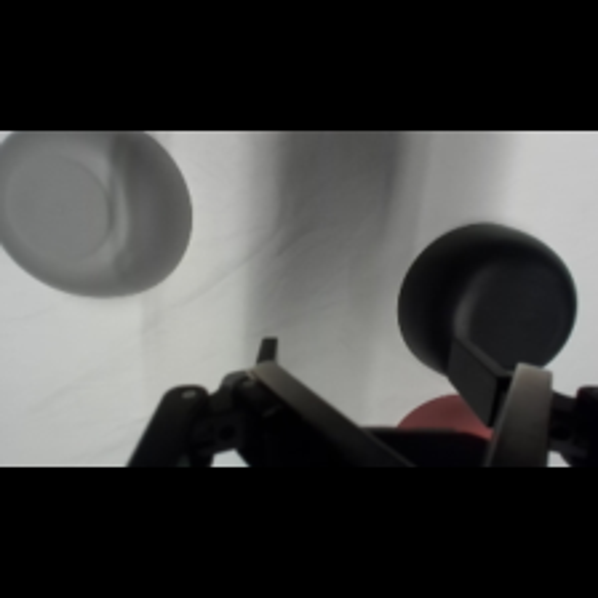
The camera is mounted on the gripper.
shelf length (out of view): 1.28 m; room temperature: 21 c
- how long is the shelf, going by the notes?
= the shelf is 1.28 m long.
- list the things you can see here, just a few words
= two bowls, a reddish round object, gripper fingers, white cloth-like surface
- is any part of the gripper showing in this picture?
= yes, its dark fingers are showing along the bottom.
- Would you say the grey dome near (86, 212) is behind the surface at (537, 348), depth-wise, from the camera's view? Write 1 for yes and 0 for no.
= 0
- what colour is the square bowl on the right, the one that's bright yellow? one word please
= black
